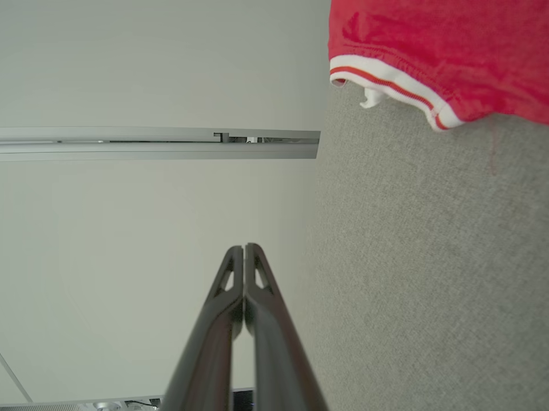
Input: Is the separation between the spot at [72, 176] and the camera under 80 cm?
Options: No | Yes
Output: Yes
Input: Report the depth value at the spot at [91, 269].
Options: 70 cm | 44 cm
Output: 44 cm
Input: Compute the norm of the vector from the spot at [58, 354] to the spot at [91, 269].
Options: 41 cm | 10 cm | 16 cm | 26 cm
Output: 26 cm
Input: Depth to the spot at [82, 41], please.
Options: 53 cm | 183 cm | 99 cm | 29 cm
Output: 29 cm
Input: For this image, determine the depth of the spot at [58, 354].
Options: 52 cm | 32 cm
Output: 52 cm
Input: what depth is the spot at [20, 369] at
Options: 34 cm | 52 cm
Output: 52 cm
Input: what is distance between the spot at [72, 176] and the spot at [114, 341]
Options: 36 cm | 76 cm
Output: 36 cm
